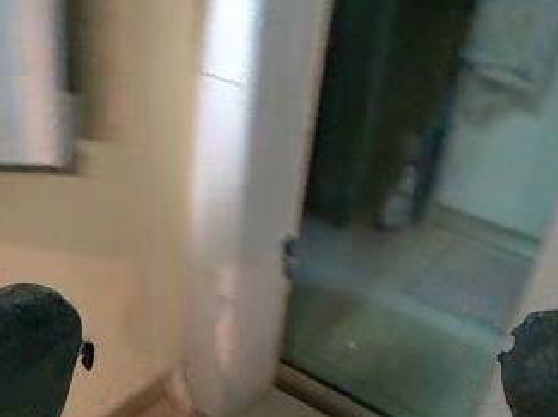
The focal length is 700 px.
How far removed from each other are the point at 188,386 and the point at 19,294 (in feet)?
3.20

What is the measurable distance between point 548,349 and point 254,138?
2.464 ft

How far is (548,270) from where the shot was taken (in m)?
0.86

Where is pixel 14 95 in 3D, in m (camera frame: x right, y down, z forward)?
(-0.103, -0.044, 0.269)

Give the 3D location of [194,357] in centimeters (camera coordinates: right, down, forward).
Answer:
(-12.3, 21.7, 98.8)

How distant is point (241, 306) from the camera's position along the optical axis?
3.071ft

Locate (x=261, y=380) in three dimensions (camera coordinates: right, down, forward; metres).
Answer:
(-0.028, 0.271, 1.080)

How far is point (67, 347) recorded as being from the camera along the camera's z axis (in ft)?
0.32

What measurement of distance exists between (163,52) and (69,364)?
0.70 m

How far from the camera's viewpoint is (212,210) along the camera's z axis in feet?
2.88

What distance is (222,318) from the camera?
3.057 ft

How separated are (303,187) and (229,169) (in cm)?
13.1

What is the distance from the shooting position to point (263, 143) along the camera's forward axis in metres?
0.84

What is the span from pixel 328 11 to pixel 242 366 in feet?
1.66

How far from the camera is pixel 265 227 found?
90.3cm

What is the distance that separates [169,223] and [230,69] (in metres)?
0.20

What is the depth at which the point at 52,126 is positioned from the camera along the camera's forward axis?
0.947 ft

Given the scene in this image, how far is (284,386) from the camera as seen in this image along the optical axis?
111.8cm
